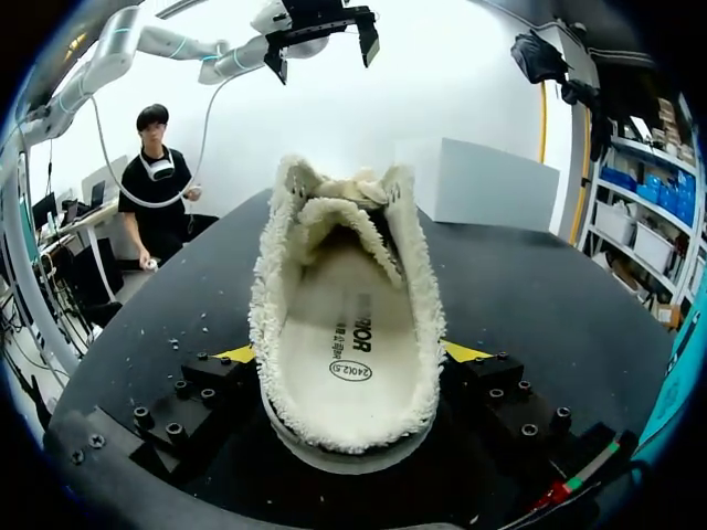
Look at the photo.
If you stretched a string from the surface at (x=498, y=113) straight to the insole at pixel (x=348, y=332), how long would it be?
About 1.805 metres

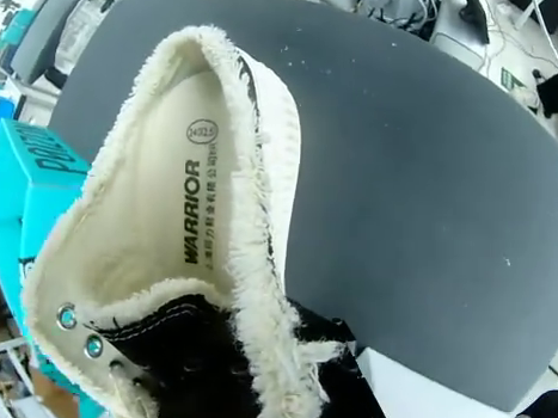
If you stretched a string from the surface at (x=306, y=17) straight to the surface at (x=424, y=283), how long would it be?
About 0.366 metres

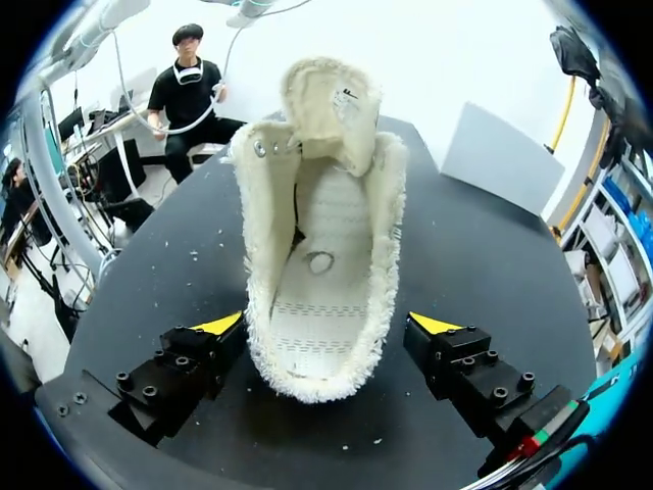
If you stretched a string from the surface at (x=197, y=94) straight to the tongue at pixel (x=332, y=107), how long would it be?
About 1.232 metres

